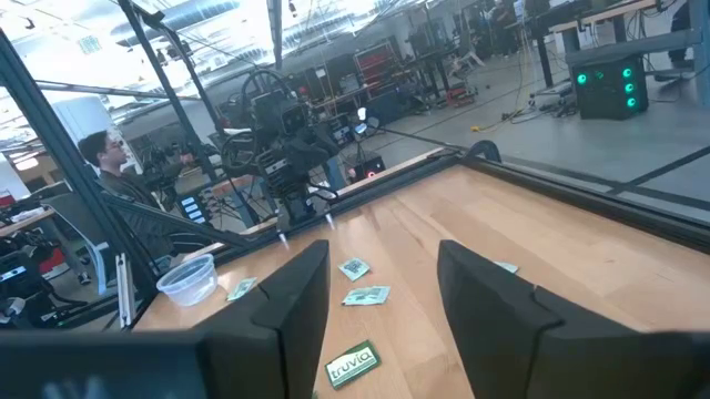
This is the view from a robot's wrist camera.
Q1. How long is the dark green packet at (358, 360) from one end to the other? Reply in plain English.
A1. I'd say 2.1 inches.

